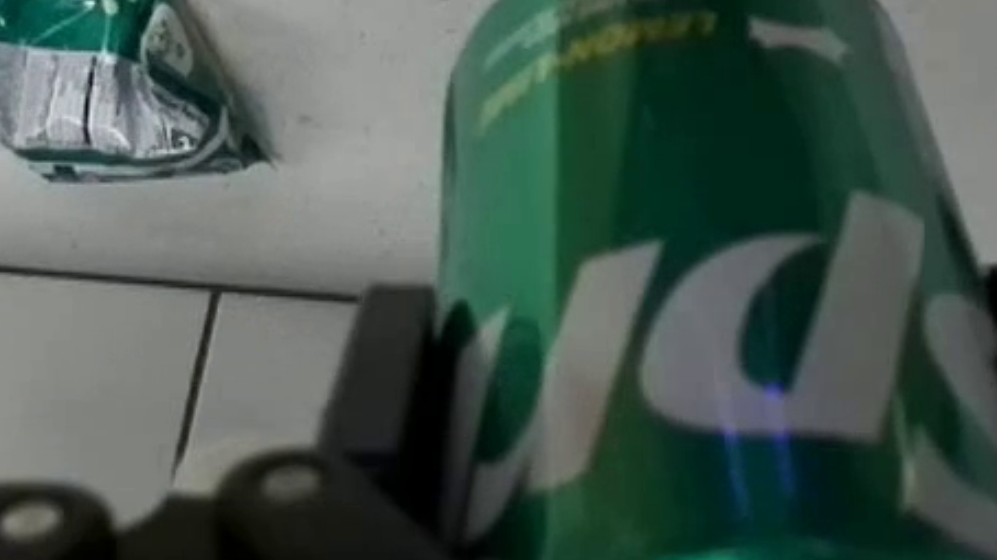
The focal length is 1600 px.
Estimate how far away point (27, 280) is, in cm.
84.9
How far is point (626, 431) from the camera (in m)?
0.13
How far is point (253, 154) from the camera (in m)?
0.78
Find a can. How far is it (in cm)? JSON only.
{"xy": [743, 473], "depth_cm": 12.3}
